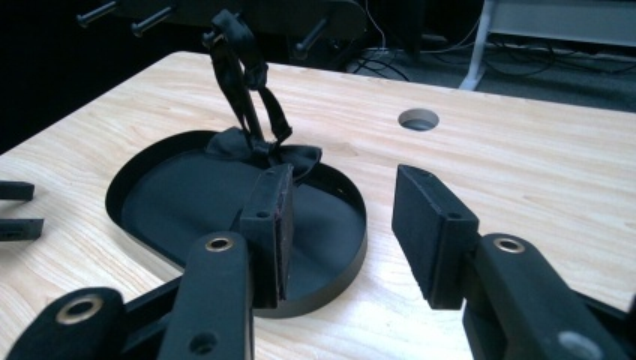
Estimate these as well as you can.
Please report the distance between the lens and the spot at (390, 194). No need to be exact. 33 cm
Could you estimate how far the spot at (315, 291) is from the camera? No need to be exact. 24 cm
Estimate the camera's range to the black strap at (245, 71). No need to be exact. 23 cm
What is the depth value of the spot at (474, 303)? No need to be exact. 7 cm
